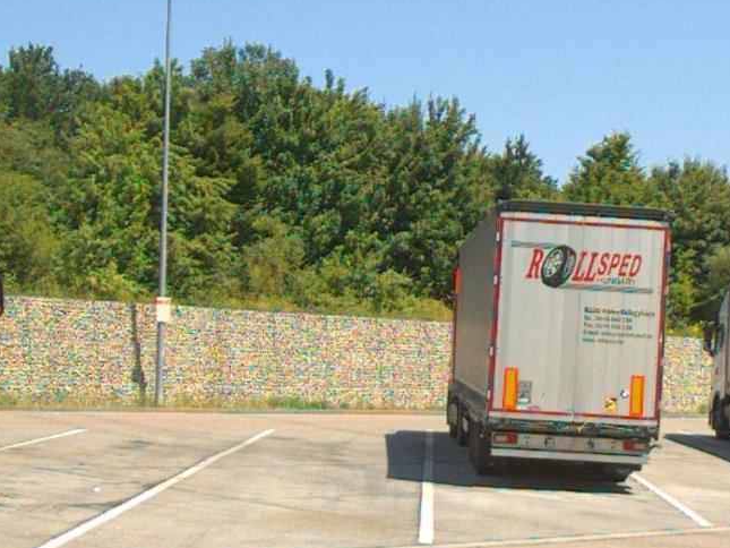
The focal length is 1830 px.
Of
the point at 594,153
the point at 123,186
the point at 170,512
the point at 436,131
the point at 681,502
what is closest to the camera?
the point at 170,512

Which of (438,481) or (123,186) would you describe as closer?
(438,481)

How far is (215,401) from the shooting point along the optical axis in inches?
1963

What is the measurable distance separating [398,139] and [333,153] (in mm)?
4089

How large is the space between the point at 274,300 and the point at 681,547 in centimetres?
3596

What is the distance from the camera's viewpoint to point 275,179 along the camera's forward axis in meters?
56.8

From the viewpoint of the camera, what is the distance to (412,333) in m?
55.8

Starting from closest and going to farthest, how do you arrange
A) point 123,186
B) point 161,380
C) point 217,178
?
point 161,380 → point 123,186 → point 217,178

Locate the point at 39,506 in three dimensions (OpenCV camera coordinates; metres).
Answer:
(-3.70, 2.52, 20.88)

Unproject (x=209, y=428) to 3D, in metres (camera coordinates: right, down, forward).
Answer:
(-3.37, 3.22, 39.89)

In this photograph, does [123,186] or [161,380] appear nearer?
[161,380]

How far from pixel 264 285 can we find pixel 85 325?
27.4 feet

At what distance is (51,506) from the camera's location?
20.9m

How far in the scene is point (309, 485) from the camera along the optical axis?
83.4 feet

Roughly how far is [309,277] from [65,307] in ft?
35.8

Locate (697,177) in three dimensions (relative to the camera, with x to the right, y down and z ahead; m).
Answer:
(13.33, -3.71, 72.88)

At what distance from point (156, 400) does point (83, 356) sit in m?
2.30

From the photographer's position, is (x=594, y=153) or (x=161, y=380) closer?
(x=161, y=380)

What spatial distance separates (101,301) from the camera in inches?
1896

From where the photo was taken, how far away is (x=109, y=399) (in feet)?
156

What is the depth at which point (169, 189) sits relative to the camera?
52810mm

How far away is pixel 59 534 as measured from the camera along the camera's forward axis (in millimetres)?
18182

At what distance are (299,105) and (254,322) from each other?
9693mm
